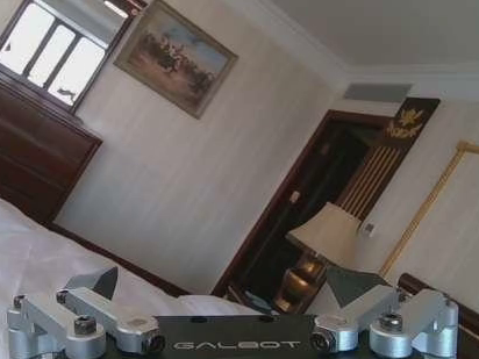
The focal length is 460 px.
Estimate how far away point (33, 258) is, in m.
1.26
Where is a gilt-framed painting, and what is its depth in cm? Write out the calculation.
Location: (169, 54)
Edges: (133, 29), (219, 85)
Size in the image = sqrt((219 - 133)**2 + (85 - 29)**2) = 103 px
True size ~ 78.3 cm
Depth = focal length * true size / size in the image = 460 * 78.3 / 103 = 349.7 cm
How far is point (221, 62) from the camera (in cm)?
361.7
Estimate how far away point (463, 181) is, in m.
2.44
